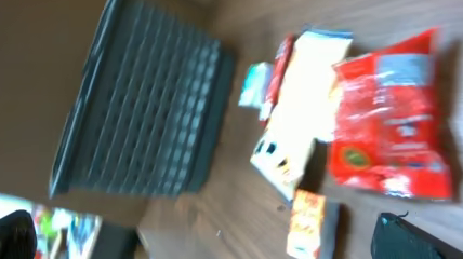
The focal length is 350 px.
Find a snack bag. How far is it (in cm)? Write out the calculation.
Location: (386, 161)
Opposite edges: (378, 50), (392, 194)
Span in the image = √((392 − 378)² + (194 − 50)²) = 145 px
Real span ≈ 13.7 cm
Depth = focal length × real span / span in the image = 350 × 13.7 / 145 = 33.1 cm
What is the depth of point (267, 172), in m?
0.489
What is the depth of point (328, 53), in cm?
41.3
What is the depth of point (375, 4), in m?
0.435
